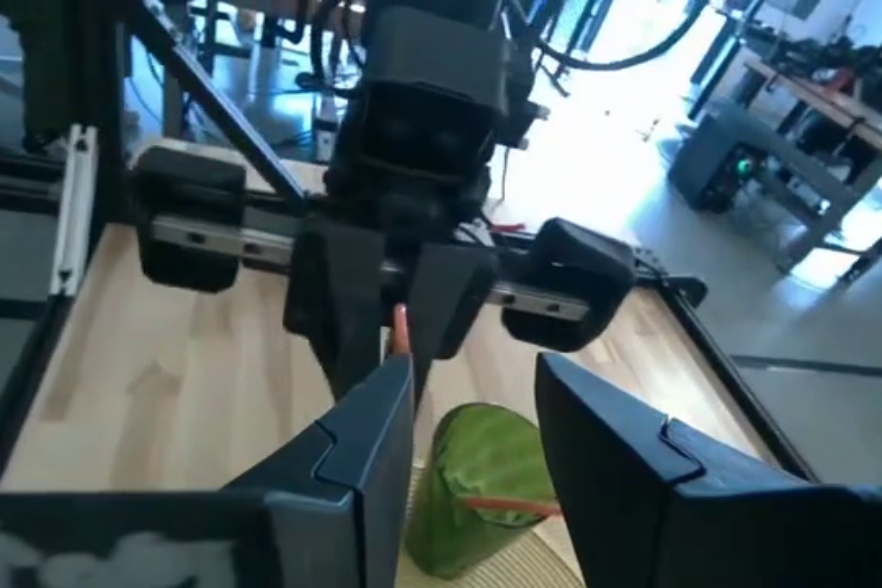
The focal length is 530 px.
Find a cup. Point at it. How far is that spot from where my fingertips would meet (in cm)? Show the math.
Where the fingertips would meet: at (488, 381), depth ≈ 10.9 cm
Cup: at (474, 451), depth ≈ 37.0 cm
Ahead = object depth - fingertip depth = 37.0 - 10.9 = 26.1 cm
Right of the fingertips ≈ 1.5 cm
Down from the fingertips ≈ 9.3 cm
Distance = sqrt(ahead^2 + right^2 + down^2) = sqrt(26.1^2 + 1.5^2 + 9.3^2) = 27.7 cm
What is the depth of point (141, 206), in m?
0.17
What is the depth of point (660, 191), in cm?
341.7
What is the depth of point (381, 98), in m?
0.17
